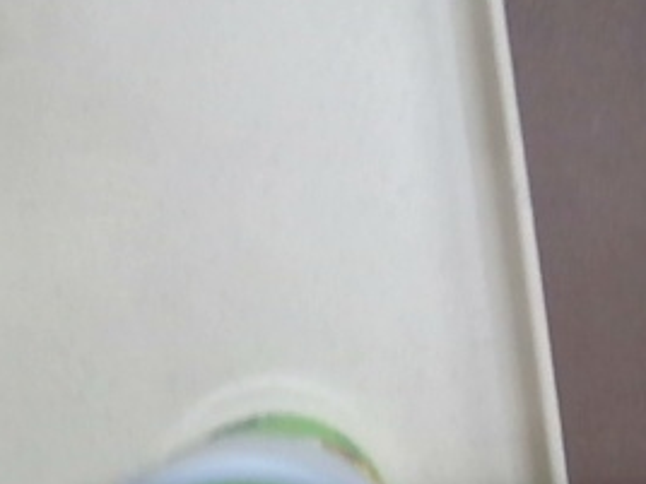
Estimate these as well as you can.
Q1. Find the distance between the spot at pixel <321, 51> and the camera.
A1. 21.8 centimeters

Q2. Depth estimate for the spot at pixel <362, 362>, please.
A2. 21.0 centimeters

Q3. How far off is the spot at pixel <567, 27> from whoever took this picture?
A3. 21.9 centimeters

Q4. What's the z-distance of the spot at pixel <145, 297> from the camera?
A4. 21.3 centimeters

